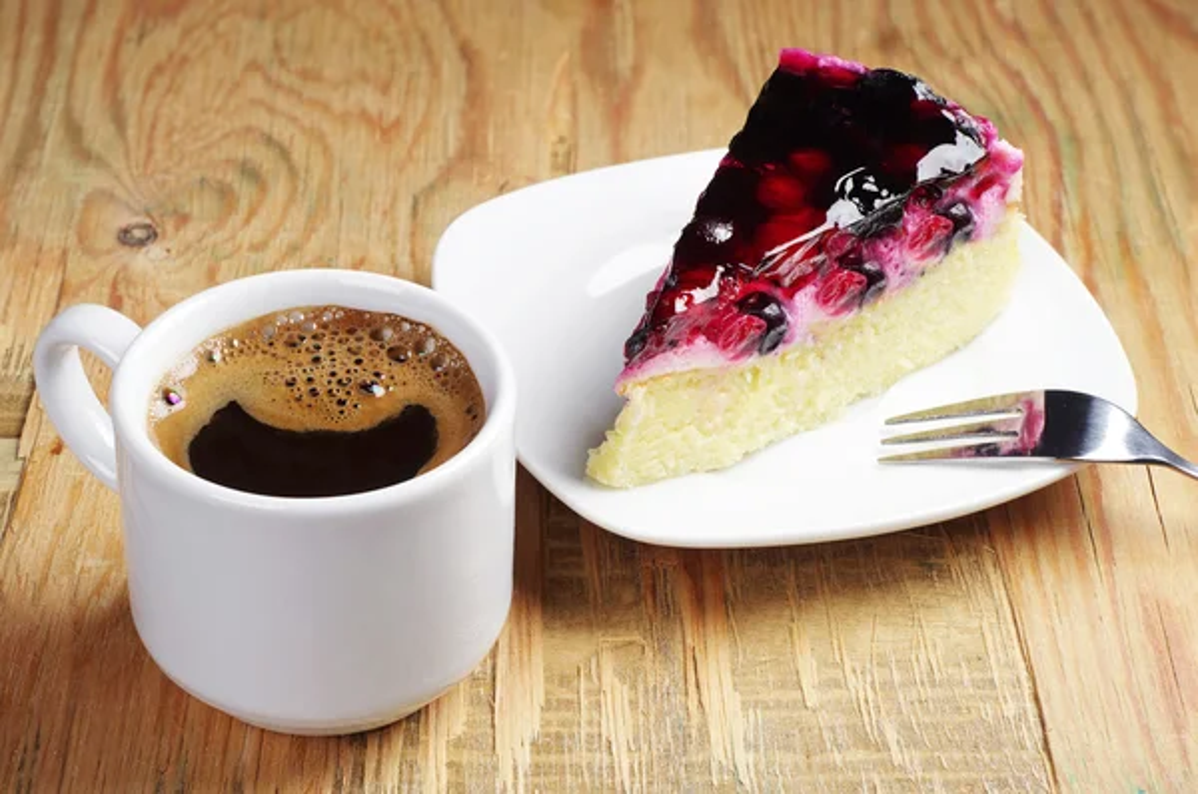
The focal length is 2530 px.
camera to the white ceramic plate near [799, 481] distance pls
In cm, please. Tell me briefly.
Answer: Somewhere near 57.5 cm.
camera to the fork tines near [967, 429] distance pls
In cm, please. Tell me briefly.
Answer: Somewhere near 58.5 cm.
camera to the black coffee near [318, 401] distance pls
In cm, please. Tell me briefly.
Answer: Somewhere near 50.7 cm.
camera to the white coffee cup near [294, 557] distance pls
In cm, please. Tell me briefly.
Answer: Somewhere near 47.0 cm.
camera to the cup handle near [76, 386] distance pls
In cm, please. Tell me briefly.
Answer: Somewhere near 52.2 cm.
